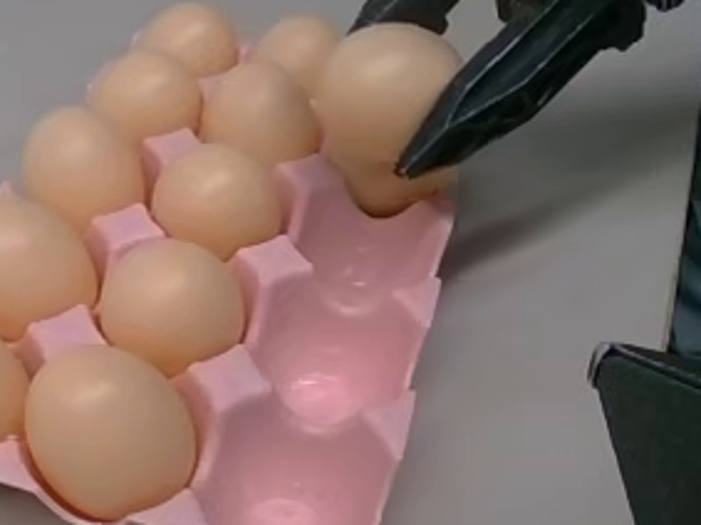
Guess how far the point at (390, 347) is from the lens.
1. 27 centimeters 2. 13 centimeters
1
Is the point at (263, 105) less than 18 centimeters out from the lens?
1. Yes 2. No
2
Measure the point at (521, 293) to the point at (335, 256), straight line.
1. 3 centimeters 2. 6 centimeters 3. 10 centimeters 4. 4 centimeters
2
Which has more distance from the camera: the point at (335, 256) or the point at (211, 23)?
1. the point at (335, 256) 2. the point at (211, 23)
2
